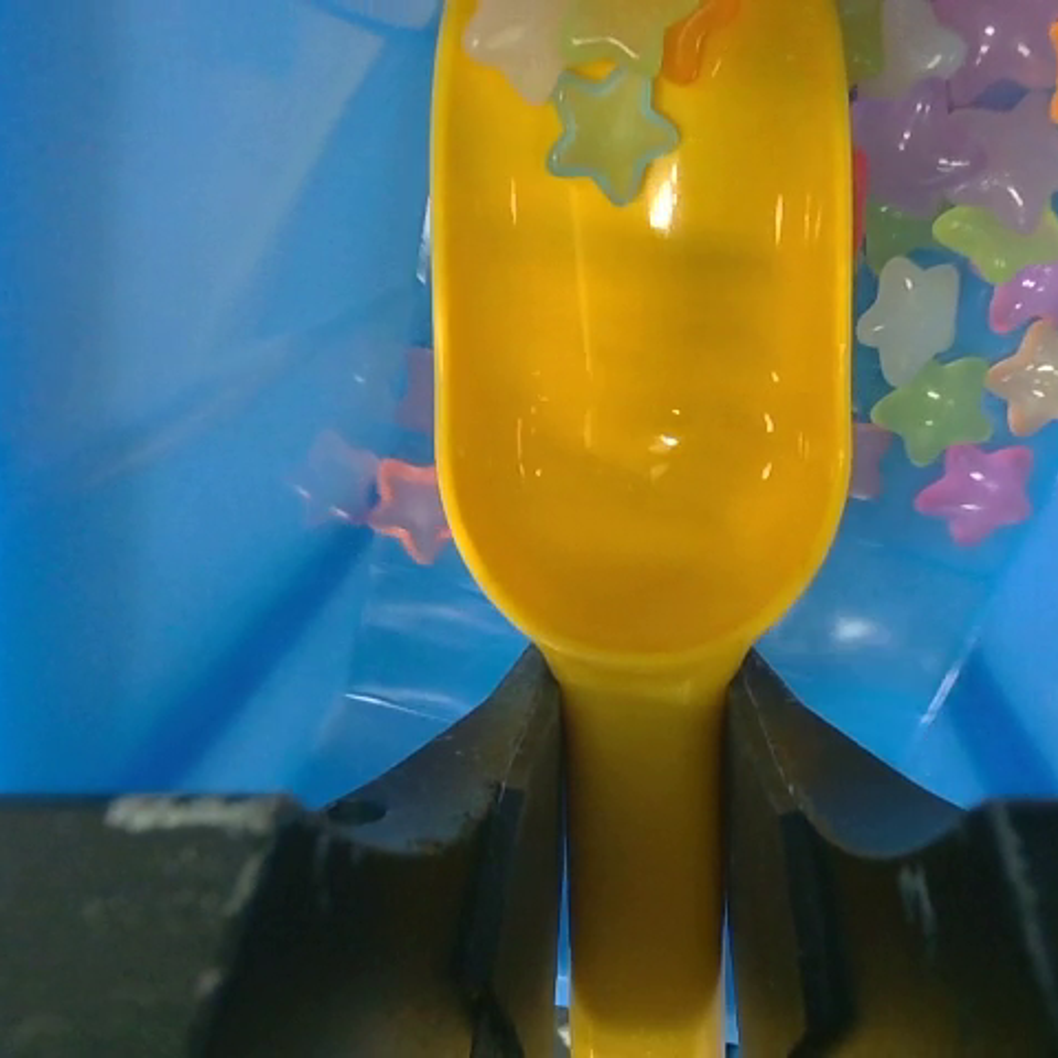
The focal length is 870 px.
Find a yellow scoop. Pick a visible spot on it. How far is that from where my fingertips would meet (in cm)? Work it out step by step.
Where the fingertips would meet: pixel (644, 651), depth ≈ 14.9 cm
Yellow scoop: pixel (642, 358), depth ≈ 12.8 cm
Ahead = object depth − fingertip depth = 12.8 − 14.9 = -2.1 cm
Right of the fingertips ≈ 0.0 cm
Down from the fingertips ≈ -4.6 cm
Total distance = √(ahead² + right² + down²) = √((-2.1)² + 0.0² + (-4.6)²) = 5.1 cm
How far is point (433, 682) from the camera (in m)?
0.208
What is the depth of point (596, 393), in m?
0.127
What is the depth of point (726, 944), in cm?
12.6
